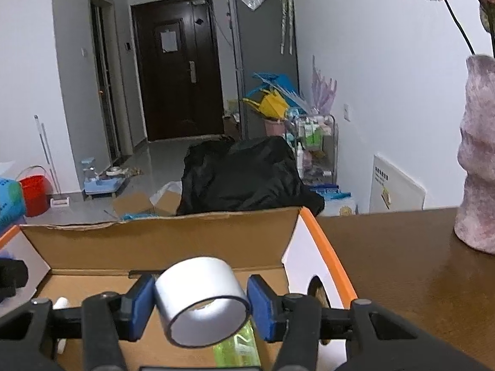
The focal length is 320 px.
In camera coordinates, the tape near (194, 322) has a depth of 5.3 in.
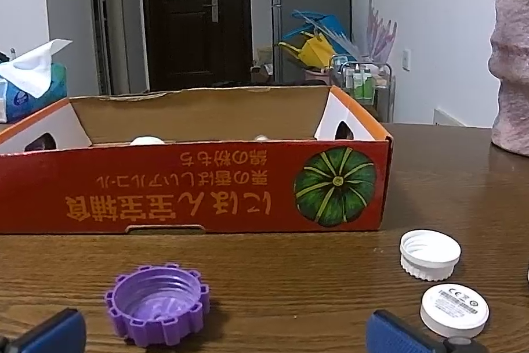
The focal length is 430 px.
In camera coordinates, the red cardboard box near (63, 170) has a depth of 11.7 in.
